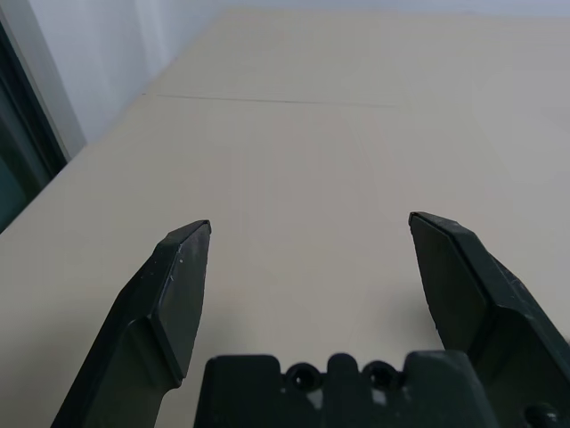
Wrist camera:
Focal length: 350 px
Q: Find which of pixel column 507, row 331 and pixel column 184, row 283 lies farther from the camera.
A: Pixel column 184, row 283 is further away.
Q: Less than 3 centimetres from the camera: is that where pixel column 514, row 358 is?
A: no
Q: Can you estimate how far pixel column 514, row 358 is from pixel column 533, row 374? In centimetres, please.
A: Around 0.5 centimetres.
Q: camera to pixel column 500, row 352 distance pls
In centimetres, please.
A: It's about 7.7 centimetres away.
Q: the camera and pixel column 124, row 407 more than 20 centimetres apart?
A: no
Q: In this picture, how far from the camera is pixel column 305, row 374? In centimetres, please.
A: It's roughly 6.2 centimetres from the lens.
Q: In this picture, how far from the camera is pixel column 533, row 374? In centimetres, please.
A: Pixel column 533, row 374 sits about 6.8 centimetres away.
